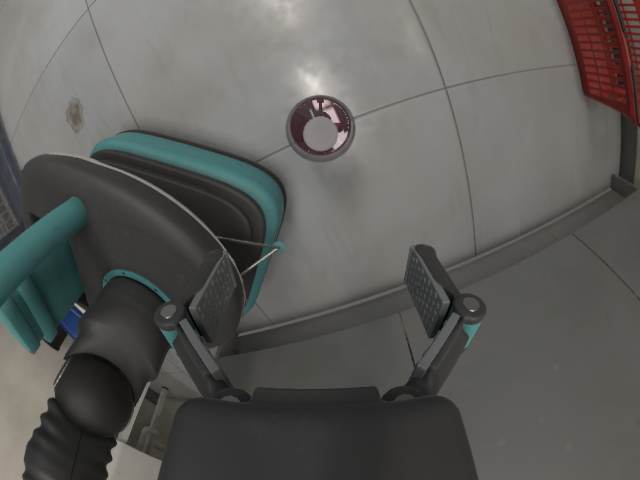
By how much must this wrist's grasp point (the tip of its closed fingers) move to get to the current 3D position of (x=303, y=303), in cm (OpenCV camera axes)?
(-5.2, 19.0, 66.1)

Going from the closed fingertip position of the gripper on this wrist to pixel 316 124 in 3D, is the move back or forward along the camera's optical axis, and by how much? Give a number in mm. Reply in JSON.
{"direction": "forward", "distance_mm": 159}

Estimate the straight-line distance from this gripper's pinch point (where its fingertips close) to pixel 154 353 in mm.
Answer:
319

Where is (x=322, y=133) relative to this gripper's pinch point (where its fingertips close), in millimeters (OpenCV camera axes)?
(4, -148, 165)

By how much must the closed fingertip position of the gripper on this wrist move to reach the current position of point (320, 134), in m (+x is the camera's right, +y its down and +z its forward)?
(0.001, -0.146, 0.165)

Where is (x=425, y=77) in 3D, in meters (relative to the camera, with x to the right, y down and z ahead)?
(0.235, -0.362, 0.453)

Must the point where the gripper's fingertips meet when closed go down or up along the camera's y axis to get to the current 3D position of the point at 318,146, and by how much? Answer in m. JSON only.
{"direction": "up", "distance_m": 0.133}

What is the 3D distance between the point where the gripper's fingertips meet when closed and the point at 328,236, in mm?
533

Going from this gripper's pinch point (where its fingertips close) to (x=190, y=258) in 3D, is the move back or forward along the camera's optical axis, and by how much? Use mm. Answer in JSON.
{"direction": "forward", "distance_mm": 168}

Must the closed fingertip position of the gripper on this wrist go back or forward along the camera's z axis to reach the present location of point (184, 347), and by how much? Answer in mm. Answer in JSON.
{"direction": "back", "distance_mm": 55}

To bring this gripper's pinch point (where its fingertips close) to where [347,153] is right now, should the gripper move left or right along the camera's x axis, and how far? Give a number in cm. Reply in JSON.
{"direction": "right", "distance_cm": 6.3}

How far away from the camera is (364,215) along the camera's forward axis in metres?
0.636

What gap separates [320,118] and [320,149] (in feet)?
0.133

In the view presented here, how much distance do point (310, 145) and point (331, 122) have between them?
0.040m

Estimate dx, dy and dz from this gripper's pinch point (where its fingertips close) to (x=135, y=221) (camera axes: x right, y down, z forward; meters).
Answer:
(-0.241, -0.038, 0.136)

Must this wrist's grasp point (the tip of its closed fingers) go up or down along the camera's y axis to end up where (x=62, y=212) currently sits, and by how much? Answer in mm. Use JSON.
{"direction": "up", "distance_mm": 51}

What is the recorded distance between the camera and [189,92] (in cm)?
46.7

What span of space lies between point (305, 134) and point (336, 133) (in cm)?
3.9

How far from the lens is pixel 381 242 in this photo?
0.677m

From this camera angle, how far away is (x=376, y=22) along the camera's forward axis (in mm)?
392
